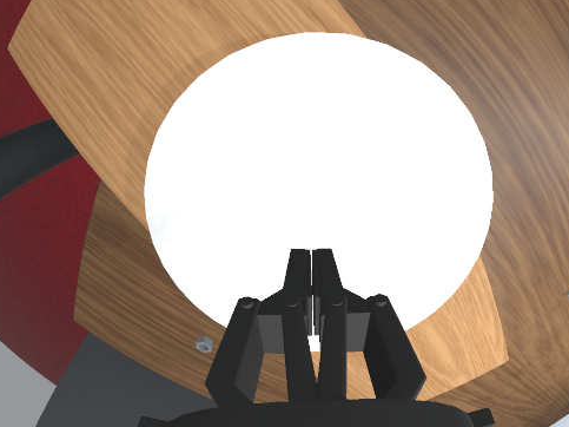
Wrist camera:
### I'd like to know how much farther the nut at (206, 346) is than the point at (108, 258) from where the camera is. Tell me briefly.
My estimate is 3.6cm.

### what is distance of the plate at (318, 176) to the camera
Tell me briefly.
Depth: 17.5cm.

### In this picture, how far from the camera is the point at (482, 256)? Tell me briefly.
I'd estimate 19.3cm.

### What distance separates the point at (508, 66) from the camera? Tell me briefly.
Depth: 13.0cm.

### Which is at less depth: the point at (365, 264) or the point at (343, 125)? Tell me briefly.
The closer one is the point at (343, 125).

